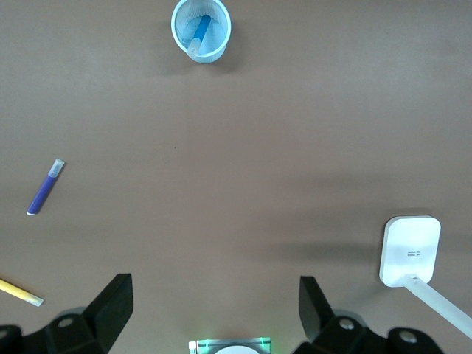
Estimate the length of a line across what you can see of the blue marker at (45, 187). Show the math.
True size ≈ 12.9 cm
Edge pixels: (30, 214), (61, 160)
Size in pixels = √((61 - 30)² + (214 - 160)²) = 62 px
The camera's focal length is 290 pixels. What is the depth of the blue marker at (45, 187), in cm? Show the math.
Depth = focal length × true size / size in pixels = 290 × 12.9 / 62 = 60.3 cm
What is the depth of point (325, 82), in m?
0.56
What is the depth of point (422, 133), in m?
0.59
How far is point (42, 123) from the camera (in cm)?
54.3
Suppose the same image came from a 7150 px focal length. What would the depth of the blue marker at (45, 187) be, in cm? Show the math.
Depth = focal length × true size / size in pixels = 7150 × 12.9 / 62 = 1487.7 cm
